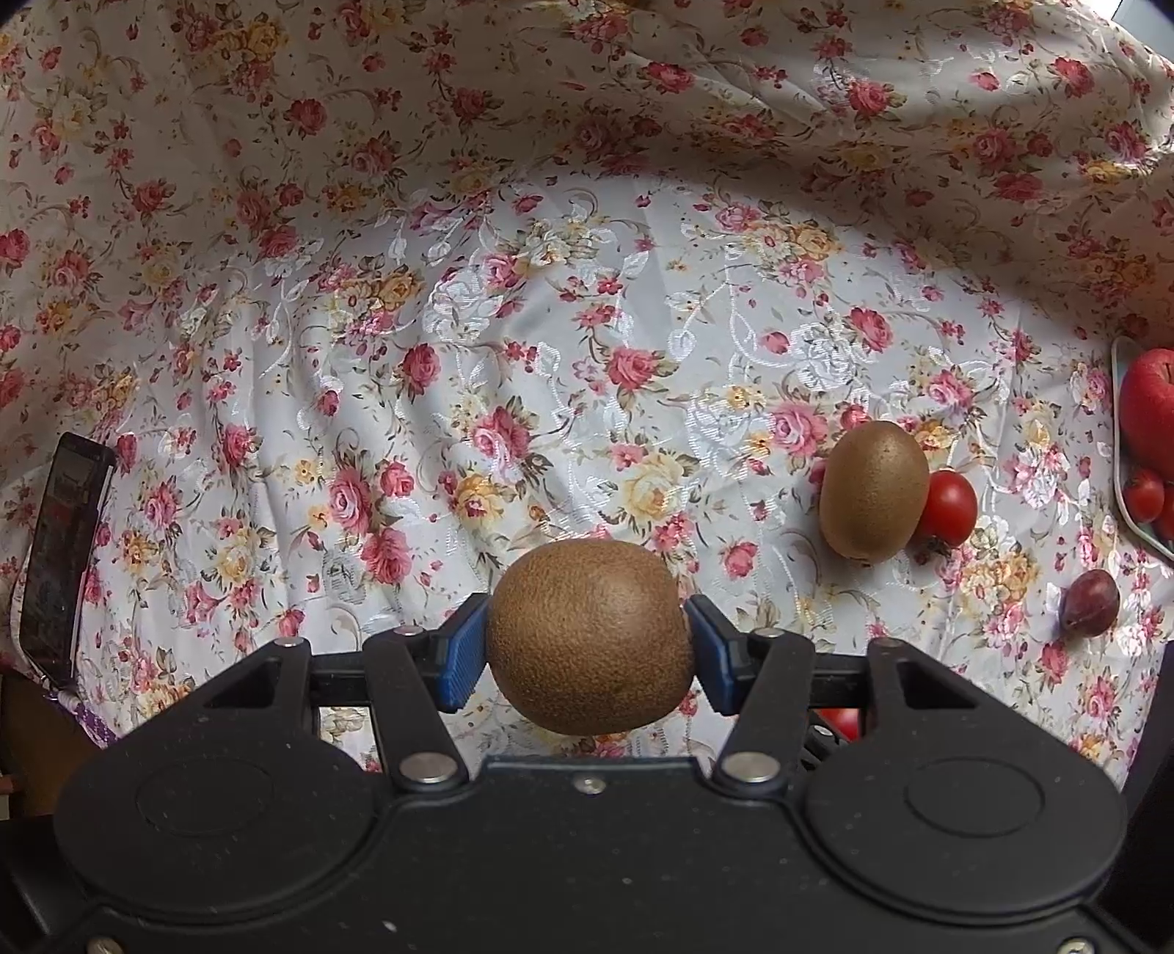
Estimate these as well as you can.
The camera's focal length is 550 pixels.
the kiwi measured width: 49 millimetres
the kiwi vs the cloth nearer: the kiwi
